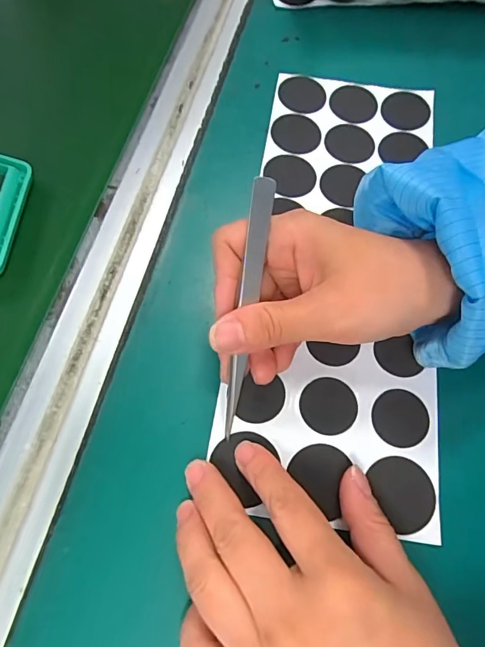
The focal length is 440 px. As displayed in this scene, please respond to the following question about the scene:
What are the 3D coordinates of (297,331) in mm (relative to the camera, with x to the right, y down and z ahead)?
(24, 4, 187)

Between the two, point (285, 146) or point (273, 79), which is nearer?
point (285, 146)

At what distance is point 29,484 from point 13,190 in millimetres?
176

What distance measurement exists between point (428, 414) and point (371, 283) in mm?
87

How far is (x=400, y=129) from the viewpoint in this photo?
0.308m

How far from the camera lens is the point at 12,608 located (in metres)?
0.189

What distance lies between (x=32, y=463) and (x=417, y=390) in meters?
0.197

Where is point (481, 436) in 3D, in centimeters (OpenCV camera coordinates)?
(12.5, 5.9, 22.3)

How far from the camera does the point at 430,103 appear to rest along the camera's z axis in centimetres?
31.6

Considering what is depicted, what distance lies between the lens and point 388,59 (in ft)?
1.140

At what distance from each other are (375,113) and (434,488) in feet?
0.829

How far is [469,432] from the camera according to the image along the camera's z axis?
22.3 cm

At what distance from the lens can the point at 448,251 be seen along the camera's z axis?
172mm

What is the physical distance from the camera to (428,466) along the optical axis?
215 mm

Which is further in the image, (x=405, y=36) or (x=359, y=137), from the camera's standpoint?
(x=405, y=36)

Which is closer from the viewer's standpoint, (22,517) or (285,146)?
(22,517)

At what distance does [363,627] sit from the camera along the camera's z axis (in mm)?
141

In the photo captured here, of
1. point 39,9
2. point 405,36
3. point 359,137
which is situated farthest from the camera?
point 39,9

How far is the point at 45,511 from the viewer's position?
0.205 meters

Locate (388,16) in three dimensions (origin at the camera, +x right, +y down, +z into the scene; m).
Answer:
(0.125, -0.260, 0.372)

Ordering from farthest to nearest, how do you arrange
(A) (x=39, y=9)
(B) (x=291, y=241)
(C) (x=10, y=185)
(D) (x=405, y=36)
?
(A) (x=39, y=9) > (D) (x=405, y=36) > (C) (x=10, y=185) > (B) (x=291, y=241)

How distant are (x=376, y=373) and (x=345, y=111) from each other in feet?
0.648

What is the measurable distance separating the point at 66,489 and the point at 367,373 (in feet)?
0.525
